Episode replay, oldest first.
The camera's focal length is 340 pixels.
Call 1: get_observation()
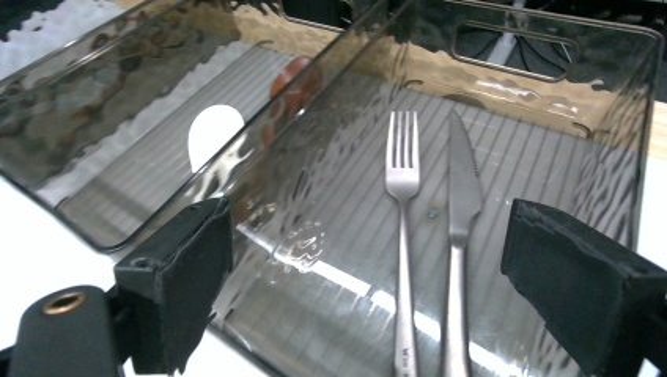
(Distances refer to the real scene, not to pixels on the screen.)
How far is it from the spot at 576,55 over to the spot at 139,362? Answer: 28 centimeters
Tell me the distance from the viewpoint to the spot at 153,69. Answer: 30 centimeters
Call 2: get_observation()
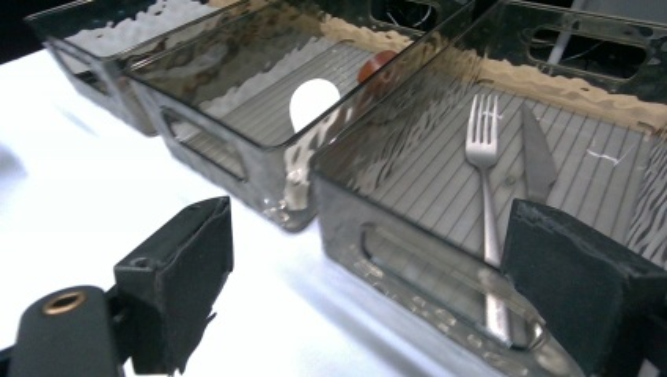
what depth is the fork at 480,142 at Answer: 27 centimeters
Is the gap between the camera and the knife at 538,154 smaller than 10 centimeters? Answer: no
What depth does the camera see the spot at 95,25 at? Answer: 37 centimeters
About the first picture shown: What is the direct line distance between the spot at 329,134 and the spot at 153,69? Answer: 19 centimeters
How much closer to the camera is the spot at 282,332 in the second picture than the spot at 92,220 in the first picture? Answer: 6 centimeters
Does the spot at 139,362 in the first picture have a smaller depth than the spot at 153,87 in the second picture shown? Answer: yes
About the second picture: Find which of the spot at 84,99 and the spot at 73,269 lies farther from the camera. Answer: the spot at 84,99
